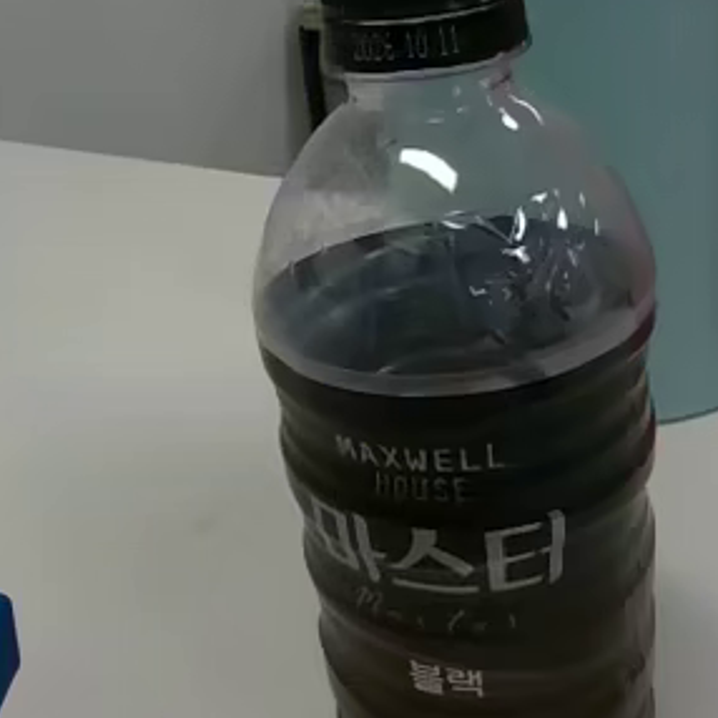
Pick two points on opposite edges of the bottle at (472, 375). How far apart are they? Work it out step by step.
Real size ≈ 6.3 cm
Edge pixels: (267, 375), (648, 375)
Size in pixels = 648 - 267 = 381 px
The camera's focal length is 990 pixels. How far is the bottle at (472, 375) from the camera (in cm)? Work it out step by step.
Distance from the camera = focal length * real size / size in pixels = 990 * 6.3 / 381 = 16.4 cm
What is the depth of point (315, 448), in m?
0.162
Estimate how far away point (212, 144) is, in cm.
174.5
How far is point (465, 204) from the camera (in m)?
0.144
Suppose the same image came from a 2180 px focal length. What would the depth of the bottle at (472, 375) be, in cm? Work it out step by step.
Distance from the camera = focal length * real size / size in pixels = 2180 * 6.3 / 381 = 36.0 cm
